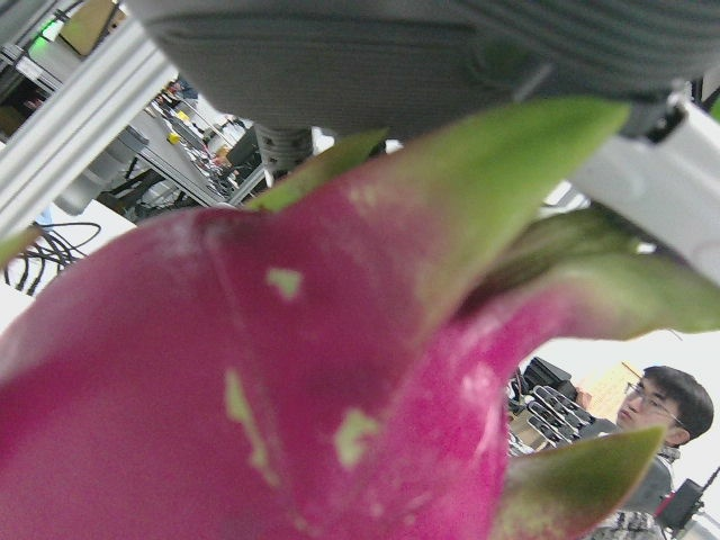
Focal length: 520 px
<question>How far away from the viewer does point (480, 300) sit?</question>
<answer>10.0 centimeters</answer>
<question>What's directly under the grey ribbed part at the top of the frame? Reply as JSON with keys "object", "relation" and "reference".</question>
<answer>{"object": "dragon fruit", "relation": "under", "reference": "grey ribbed part"}</answer>
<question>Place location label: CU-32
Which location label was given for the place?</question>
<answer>The place location label is CU-32.</answer>
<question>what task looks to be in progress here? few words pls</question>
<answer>Robot gripper handling a dragon fruit</answer>
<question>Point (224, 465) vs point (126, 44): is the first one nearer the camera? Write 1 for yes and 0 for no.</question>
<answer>1</answer>
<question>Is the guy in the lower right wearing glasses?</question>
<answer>Yes, he's wearing glasses.</answer>
